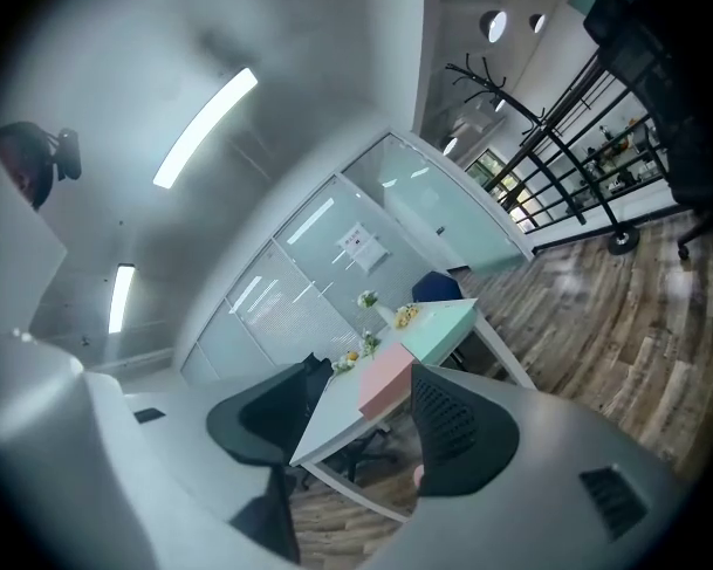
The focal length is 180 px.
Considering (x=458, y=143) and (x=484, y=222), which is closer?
(x=484, y=222)

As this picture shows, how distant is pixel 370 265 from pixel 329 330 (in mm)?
854

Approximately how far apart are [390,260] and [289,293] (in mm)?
1214

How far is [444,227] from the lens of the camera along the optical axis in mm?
2416

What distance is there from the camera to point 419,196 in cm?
225.7

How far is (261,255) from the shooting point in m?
2.08

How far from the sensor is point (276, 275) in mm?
2043

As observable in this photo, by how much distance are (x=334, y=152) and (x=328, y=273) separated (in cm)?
158.1

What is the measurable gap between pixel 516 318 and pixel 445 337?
1.32 metres

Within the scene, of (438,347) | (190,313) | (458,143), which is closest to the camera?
(438,347)

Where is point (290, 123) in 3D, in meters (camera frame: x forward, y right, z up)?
(1.792, -0.885, 2.189)

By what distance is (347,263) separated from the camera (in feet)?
6.28

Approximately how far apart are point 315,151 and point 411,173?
130.0cm

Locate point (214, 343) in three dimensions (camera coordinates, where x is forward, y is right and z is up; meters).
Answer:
(2.226, -2.172, -0.920)

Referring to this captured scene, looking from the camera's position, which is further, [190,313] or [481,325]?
[190,313]

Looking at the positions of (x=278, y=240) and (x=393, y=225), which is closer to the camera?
(x=393, y=225)

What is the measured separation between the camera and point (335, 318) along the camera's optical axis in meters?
1.93

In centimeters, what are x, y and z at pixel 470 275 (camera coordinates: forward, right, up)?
(291.3, 206.9, 15.9)

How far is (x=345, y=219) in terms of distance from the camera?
75.80 inches

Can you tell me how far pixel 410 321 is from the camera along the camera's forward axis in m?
1.09

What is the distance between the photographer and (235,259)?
84.61 inches

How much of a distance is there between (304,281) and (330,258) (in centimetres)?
40.3

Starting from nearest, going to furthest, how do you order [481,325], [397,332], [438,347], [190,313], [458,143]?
[438,347] < [481,325] < [397,332] < [190,313] < [458,143]
